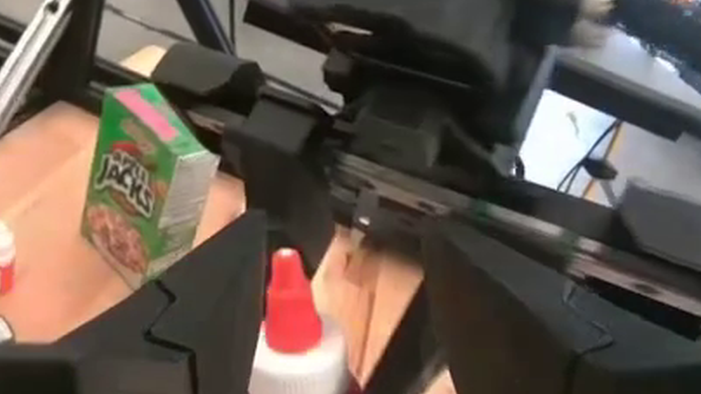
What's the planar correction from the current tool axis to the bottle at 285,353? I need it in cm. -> left 1.5 cm; down 4.6 cm
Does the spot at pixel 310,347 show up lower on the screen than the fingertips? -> yes
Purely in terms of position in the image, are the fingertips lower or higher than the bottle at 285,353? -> higher
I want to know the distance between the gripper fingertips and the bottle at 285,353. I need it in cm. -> 5.2 cm
